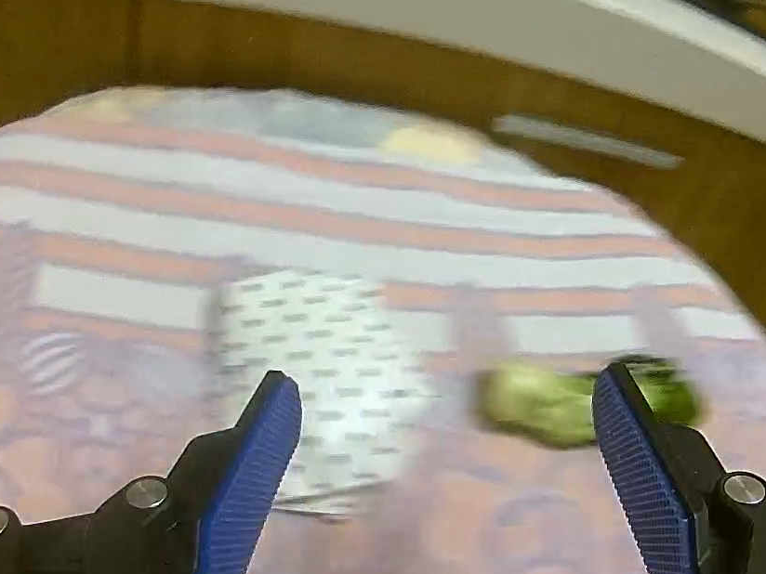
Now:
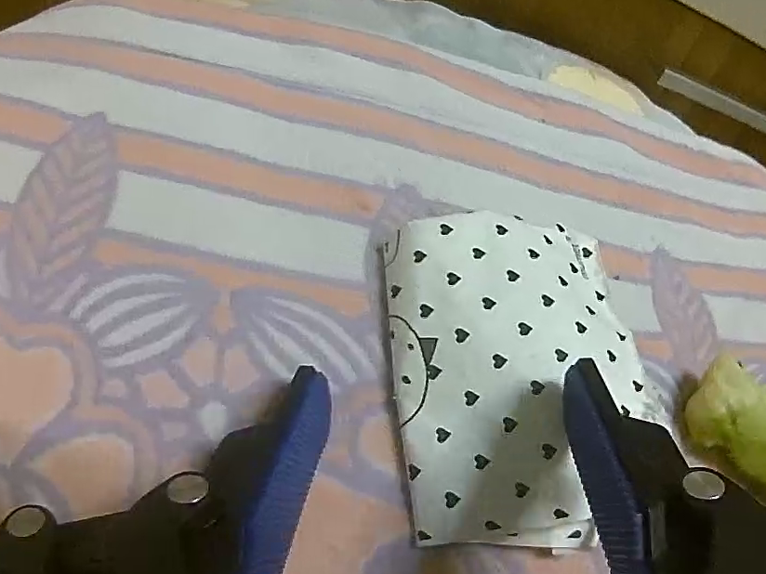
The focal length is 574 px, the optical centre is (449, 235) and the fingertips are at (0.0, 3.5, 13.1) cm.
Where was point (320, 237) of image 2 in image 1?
[175, 299]
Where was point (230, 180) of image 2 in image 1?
[113, 263]
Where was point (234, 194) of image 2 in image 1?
[116, 273]
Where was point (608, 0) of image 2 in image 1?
[445, 65]
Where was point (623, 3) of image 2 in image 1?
[458, 66]
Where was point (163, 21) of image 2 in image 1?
[65, 143]
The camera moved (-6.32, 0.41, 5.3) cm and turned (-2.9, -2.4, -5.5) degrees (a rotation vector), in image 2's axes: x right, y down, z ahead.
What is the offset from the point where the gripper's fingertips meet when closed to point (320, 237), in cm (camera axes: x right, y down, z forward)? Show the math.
Match in image 1: (175, 299)
Lens distortion: too large to triangulate
Estimated depth: about 15.2 cm
Right of the camera = (x - centre x) * depth / focal length = (320 - 449) * 15.2 / 574 = -3.4 cm
Down from the camera = (y - centre y) * depth / focal length = (237 - 235) * 15.2 / 574 = 0.1 cm
From the fingertips = (right, down, depth) - fingertips = (-3.4, 0.1, 15.2) - (0.0, 3.5, 13.1) = (-3.4, -3.4, 2.1) cm
Between the fingers? no
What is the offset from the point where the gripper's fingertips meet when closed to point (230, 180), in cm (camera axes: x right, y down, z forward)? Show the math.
Match in image 1: (113, 263)
Lens distortion: too large to triangulate
Estimated depth: about 15.1 cm
Right of the camera: about -6.1 cm
Down from the camera: about -1.5 cm
From the fingertips = (right, down, depth) - fingertips = (-6.1, -1.5, 15.1) - (0.0, 3.5, 13.1) = (-6.1, -5.0, 2.0) cm
Between the fingers? no
